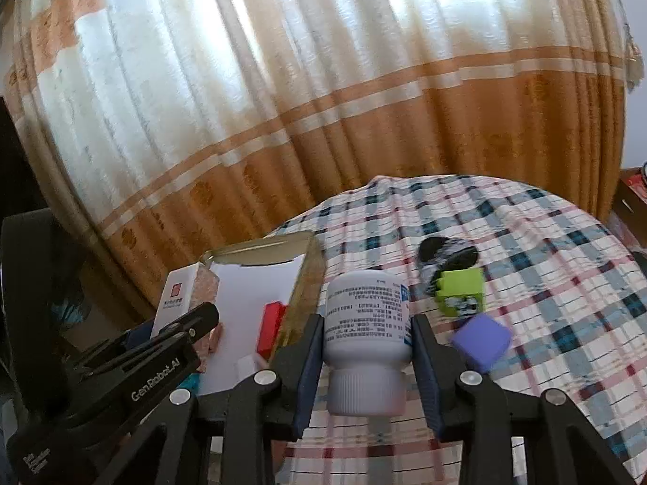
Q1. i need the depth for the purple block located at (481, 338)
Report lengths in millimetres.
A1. 210 millimetres.

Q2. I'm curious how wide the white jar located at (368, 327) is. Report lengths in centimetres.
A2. 3.1 centimetres.

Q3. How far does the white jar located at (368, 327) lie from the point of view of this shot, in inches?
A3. 3.8 inches.

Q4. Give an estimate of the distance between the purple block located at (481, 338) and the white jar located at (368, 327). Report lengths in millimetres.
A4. 151 millimetres.

